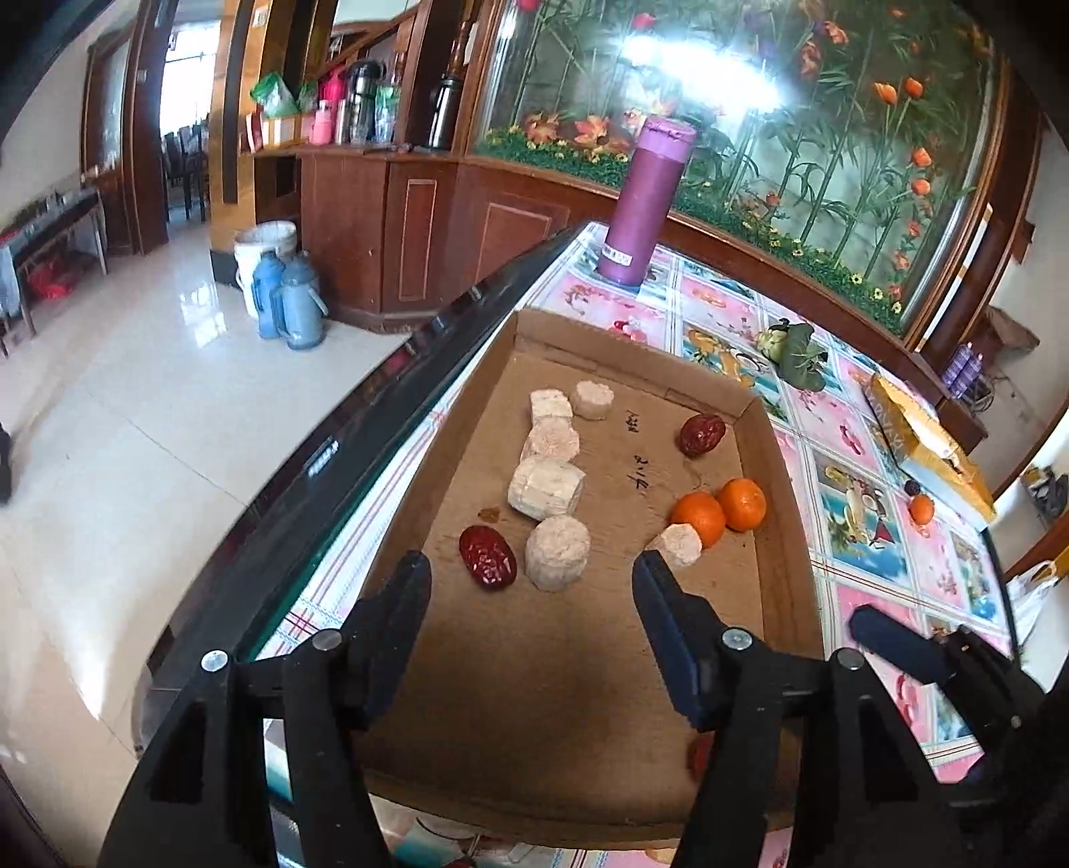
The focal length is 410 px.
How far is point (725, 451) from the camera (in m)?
0.286
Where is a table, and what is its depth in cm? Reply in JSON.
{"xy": [842, 427], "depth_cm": 37.5}
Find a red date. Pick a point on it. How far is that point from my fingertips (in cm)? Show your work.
Where the fingertips would meet: pixel (531, 556), depth ~ 13.1 cm
Red date: pixel (489, 557), depth ~ 16.9 cm
Ahead = object depth - fingertip depth = 16.9 - 13.1 = 3.8 cm
Right of the fingertips ~ -1.8 cm
Down from the fingertips ~ 1.1 cm
Straight-line distance = sqrt(ahead**2 + right**2 + down**2) = sqrt(3.8**2 + (-1.8)**2 + 1.1**2) = 4.3 cm
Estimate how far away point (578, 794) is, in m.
0.120
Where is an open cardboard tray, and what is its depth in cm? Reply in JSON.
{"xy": [601, 700], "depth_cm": 15.1}
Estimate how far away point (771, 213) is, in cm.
102.6
